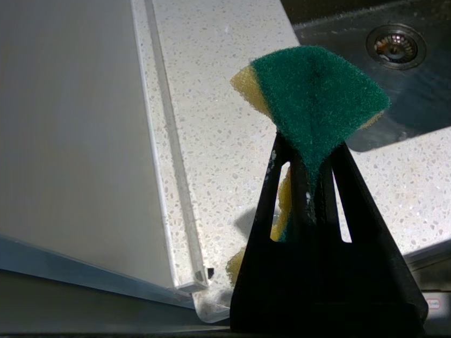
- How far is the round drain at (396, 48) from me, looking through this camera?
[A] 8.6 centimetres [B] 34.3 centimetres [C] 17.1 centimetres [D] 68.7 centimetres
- D
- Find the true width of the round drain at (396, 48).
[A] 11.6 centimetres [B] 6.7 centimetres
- A
